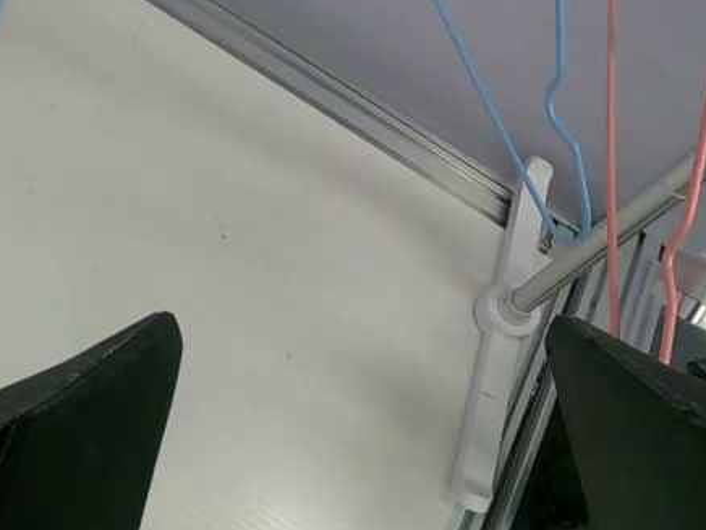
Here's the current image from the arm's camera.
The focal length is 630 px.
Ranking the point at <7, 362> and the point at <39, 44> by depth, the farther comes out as the point at <39, 44>.
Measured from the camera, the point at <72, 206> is 546 mm away.
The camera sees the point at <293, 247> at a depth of 588 mm.
